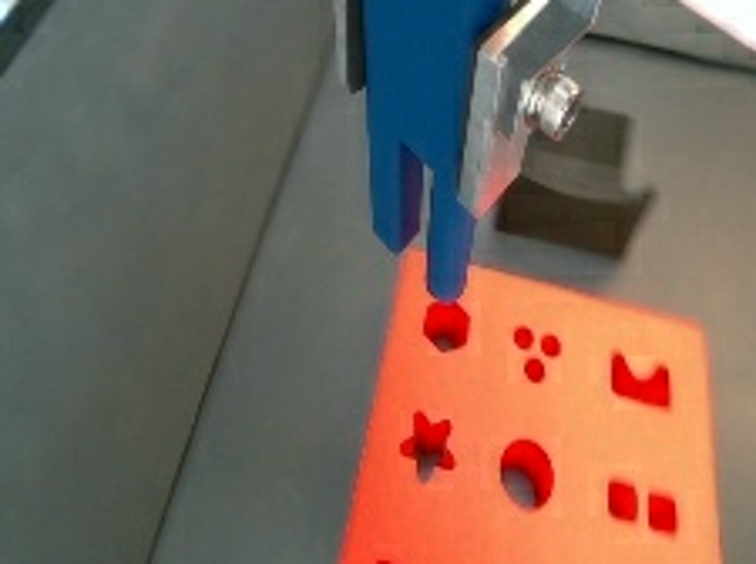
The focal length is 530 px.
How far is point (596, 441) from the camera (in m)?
0.355
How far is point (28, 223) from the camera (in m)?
0.344
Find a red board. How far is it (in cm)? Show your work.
Position in the image: (542, 454)
Edges: (364, 451), (710, 451)
Size in the image = 710 - 364 = 346 px
True size ≈ 23.3 cm
Distance = focal length × true size / size in the image = 530 × 23.3 / 346 = 35.7 cm
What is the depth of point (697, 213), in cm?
49.9
